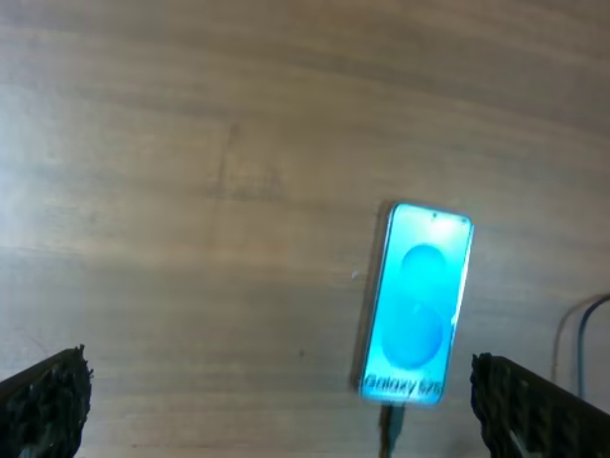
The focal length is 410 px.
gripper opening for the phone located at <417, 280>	7.4 cm.
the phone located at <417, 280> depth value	30.9 cm.
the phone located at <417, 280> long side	14.8 cm.
